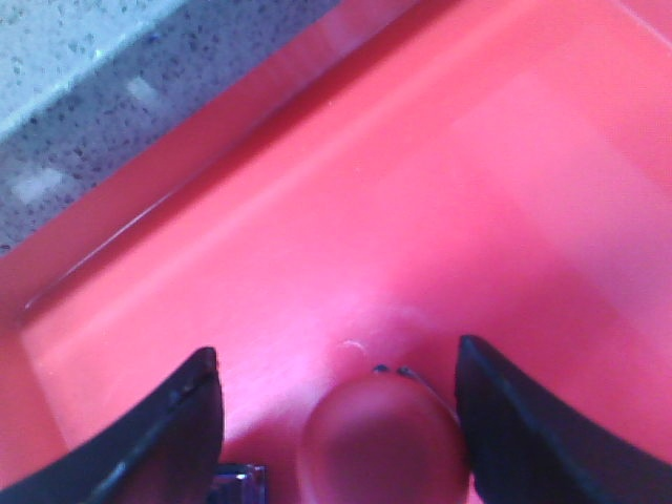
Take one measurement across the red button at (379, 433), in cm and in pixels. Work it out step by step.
True span ≈ 3.4 cm
Opposite edges: (303, 433), (461, 433)
Span in the image = 461 − 303 = 158 px
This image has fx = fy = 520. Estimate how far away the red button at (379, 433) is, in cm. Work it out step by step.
Depth = focal length × true span / span in the image = 520 × 3.4 / 158 = 11.2 cm
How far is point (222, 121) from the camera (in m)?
0.198
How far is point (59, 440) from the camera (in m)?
0.207
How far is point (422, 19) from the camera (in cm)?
22.2
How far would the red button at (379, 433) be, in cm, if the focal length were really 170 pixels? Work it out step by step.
Depth = focal length × true span / span in the image = 170 × 3.4 / 158 = 3.7 cm
